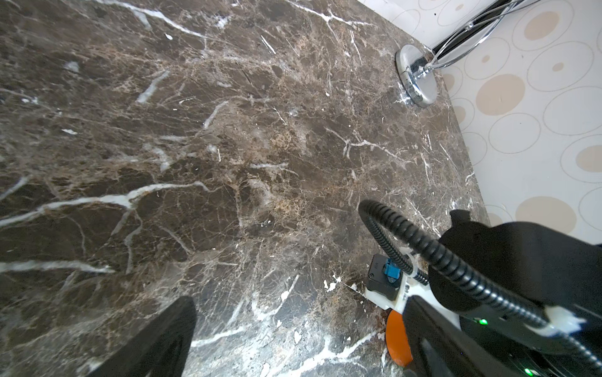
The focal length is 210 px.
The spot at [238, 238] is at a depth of 199 mm.
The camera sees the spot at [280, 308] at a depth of 205 mm.
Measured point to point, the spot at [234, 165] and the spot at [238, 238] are 68 mm apart.
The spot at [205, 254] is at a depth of 180 mm.
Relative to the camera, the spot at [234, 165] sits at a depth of 213 mm.
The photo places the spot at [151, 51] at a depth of 194 mm.
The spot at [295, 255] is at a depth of 227 mm.
